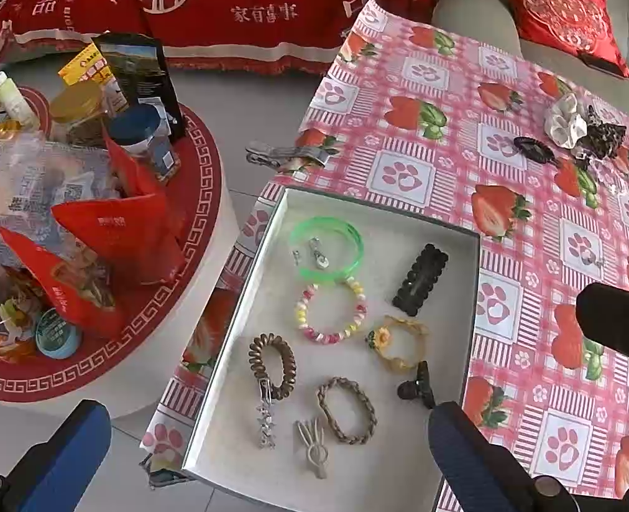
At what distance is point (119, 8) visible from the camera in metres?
1.12

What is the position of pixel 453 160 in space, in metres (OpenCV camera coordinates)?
(0.181, -0.124, 0.464)

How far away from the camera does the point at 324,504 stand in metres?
0.28

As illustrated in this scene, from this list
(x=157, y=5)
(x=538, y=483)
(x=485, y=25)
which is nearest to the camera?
(x=538, y=483)

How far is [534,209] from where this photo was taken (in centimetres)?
43.4

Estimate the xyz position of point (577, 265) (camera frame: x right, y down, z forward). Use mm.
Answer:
(331, 3, 399)

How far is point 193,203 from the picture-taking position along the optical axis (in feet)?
2.19

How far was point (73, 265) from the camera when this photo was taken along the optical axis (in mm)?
490

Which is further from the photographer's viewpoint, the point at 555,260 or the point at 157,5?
the point at 157,5

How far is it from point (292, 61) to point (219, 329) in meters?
1.15

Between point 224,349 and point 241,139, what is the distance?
3.283 feet

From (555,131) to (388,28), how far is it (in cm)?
34.5

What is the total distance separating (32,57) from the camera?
1.39 m

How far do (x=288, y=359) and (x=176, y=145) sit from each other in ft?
1.94

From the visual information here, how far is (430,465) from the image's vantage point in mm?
293

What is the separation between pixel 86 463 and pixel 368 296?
1.020ft

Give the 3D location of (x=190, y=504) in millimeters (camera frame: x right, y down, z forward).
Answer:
(-275, 571, 716)

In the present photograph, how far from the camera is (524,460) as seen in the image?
299 mm

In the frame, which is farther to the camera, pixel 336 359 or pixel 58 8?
pixel 58 8

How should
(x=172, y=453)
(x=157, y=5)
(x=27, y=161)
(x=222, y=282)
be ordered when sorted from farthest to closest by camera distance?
(x=157, y=5), (x=27, y=161), (x=222, y=282), (x=172, y=453)

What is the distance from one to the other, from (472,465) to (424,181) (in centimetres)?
40.0

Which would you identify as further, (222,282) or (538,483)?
(222,282)

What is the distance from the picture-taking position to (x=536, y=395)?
32.7 cm
